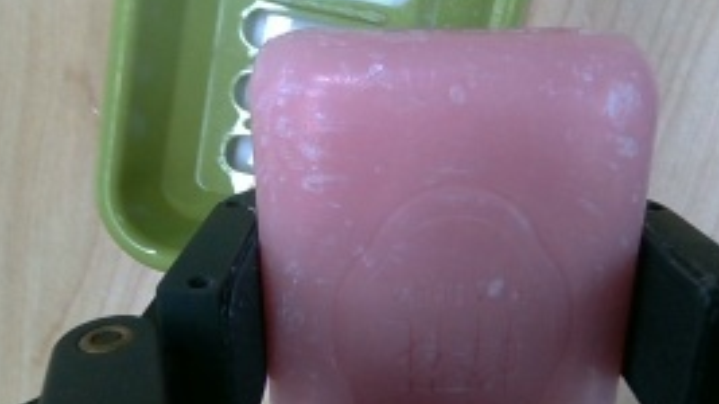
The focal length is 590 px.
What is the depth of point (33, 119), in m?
0.178
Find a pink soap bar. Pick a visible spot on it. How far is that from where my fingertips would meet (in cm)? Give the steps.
Where the fingertips would meet: pixel (427, 262), depth ≈ 11.4 cm
Pink soap bar: pixel (453, 144), depth ≈ 6.6 cm
Ahead = object depth − fingertip depth = 6.6 − 11.4 = -4.8 cm
Right of the fingertips ≈ -0.1 cm
Down from the fingertips ≈ -1.6 cm
Straight-line distance = √(ahead² + right² + down²) = √((-4.8)² + (-0.1)² + (-1.6)²) = 5.1 cm
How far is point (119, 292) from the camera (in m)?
0.188
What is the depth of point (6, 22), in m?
0.172
